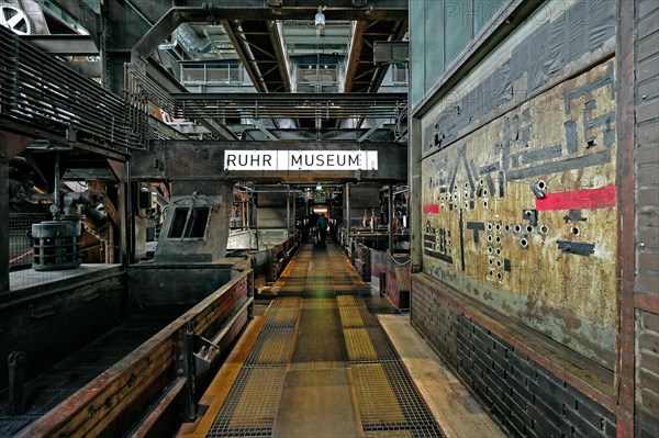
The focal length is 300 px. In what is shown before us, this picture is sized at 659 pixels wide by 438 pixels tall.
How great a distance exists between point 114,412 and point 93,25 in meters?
7.49

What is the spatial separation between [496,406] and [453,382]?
26.4 inches

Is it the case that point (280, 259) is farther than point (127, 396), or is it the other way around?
point (280, 259)

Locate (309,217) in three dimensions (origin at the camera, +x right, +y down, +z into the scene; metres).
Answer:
(-1.86, -0.10, 27.81)

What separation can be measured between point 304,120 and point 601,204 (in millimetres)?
12990

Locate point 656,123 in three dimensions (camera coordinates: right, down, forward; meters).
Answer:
(1.52, -0.45, 1.42)

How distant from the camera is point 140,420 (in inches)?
84.3

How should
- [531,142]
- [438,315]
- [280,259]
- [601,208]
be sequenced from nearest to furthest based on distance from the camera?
[601,208] → [531,142] → [438,315] → [280,259]

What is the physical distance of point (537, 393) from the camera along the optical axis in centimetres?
214

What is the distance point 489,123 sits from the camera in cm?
299

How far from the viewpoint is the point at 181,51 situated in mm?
18984

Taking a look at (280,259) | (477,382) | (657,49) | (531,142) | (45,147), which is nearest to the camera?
(657,49)

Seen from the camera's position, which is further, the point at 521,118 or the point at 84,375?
the point at 84,375

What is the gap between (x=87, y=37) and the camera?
21.4ft

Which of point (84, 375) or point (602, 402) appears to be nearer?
point (602, 402)

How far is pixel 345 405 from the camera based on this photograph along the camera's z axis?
2.94 m

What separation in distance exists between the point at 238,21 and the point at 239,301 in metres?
6.14

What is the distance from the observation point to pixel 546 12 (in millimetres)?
2291

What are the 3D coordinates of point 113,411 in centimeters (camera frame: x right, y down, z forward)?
(-130, 116, 184)

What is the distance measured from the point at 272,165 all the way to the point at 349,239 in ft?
21.4

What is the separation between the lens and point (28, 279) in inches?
185

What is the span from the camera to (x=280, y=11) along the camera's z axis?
20.9 feet

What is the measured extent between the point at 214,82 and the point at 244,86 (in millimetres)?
2136
